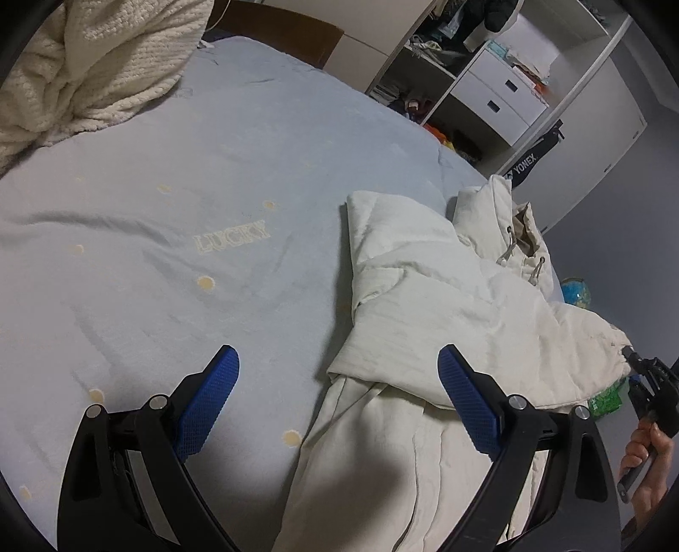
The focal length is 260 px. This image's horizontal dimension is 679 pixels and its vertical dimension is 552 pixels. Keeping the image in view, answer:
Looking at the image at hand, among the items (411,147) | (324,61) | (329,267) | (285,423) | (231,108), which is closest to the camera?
(285,423)

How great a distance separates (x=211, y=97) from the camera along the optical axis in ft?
1.107

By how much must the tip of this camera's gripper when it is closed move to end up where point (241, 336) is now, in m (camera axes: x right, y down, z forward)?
(-0.065, 0.004, 0.031)

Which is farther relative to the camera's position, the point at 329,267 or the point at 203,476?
the point at 329,267

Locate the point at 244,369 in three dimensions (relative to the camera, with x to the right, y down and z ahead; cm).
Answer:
(-6.0, 5.8, 15.0)

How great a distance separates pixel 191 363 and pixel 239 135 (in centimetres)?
29.5

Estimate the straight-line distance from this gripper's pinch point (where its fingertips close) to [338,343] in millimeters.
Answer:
66

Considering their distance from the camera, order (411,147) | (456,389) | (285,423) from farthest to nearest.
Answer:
(411,147) > (285,423) > (456,389)

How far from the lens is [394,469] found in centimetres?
11.5

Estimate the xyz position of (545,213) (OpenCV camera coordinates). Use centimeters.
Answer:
(178.2, -55.6, 166.8)

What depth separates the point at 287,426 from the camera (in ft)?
0.464

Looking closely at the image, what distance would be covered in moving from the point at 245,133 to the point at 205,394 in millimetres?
342

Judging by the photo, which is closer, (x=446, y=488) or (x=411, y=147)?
(x=446, y=488)

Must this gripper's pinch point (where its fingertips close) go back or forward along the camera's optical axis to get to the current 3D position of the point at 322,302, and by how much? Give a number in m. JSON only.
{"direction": "forward", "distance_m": 0.078}

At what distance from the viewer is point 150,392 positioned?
0.367 feet

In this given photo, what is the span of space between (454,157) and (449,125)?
3.640 feet

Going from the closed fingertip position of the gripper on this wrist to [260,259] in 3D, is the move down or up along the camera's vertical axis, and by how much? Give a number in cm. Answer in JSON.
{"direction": "up", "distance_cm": 5.0}

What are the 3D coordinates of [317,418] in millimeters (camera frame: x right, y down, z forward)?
(-14, 90, 150)

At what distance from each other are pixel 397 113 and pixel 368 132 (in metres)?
0.357

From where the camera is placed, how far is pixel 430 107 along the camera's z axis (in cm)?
124.0

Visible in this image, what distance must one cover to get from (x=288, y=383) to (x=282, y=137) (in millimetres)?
332

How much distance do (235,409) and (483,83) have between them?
165.3 cm

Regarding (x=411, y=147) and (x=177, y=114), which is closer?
(x=177, y=114)

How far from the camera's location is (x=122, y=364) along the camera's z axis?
0.361 ft

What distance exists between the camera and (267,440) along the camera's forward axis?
13.1 cm

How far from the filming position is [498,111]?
40.63 inches

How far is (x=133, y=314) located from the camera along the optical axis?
0.130m
